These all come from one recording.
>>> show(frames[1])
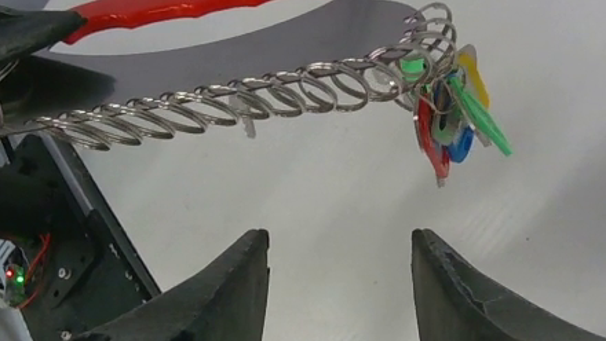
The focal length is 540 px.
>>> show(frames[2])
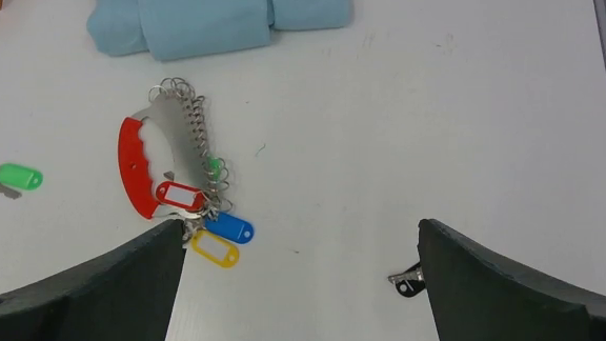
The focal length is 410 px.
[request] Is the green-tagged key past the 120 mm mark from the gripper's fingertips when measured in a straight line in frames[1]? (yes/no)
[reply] no
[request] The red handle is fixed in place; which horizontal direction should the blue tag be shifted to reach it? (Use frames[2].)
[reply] left
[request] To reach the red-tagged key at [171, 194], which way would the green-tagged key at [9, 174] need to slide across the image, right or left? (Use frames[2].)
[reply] right
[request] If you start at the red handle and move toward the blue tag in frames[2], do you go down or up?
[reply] down
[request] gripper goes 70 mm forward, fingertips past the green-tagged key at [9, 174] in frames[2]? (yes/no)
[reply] no
